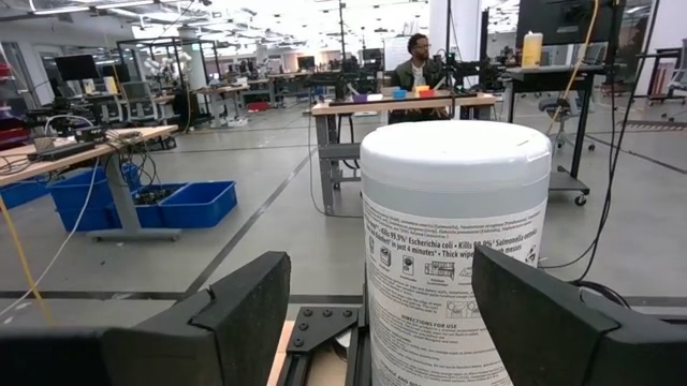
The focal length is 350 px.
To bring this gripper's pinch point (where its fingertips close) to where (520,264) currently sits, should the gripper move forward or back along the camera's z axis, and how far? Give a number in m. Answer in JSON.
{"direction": "back", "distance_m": 0.020}

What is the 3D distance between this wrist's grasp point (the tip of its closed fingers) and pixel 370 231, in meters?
0.094

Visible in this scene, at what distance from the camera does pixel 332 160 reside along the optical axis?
2.481 metres

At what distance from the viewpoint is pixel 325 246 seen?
84.91 inches

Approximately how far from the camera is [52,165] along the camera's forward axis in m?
1.517

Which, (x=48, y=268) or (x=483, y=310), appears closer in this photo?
(x=483, y=310)

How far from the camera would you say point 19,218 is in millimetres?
2998

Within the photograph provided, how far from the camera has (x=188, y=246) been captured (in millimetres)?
2313

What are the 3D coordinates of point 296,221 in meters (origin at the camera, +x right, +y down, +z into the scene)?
(-0.360, 0.180, 2.525)

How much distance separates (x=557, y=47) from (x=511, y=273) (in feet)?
9.218

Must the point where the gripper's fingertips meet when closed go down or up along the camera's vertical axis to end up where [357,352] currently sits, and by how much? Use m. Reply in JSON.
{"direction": "down", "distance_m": 0.118}

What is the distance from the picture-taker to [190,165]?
3833 mm

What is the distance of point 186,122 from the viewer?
5119mm

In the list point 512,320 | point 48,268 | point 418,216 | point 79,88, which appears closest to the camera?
point 512,320

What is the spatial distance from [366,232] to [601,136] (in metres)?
4.687

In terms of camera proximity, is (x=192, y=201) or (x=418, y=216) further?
(x=192, y=201)

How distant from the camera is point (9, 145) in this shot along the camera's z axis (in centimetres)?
198.1

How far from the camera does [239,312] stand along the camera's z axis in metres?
0.069

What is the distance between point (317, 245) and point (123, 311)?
1.066 meters

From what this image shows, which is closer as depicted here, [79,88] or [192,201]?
[192,201]

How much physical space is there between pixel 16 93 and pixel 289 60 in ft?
11.062

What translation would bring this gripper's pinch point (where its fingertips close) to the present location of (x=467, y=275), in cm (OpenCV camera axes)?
(5.1, 2.1, 6.7)

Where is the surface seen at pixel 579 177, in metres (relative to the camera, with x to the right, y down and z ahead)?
(1.900, -0.157, 2.813)

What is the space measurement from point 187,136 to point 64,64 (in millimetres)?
1672

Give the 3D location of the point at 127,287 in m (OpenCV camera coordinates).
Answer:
(-1.207, 0.503, 1.896)

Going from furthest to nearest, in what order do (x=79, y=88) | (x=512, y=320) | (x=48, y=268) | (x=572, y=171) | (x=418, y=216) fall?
(x=79, y=88), (x=572, y=171), (x=48, y=268), (x=418, y=216), (x=512, y=320)

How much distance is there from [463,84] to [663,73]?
12.820ft
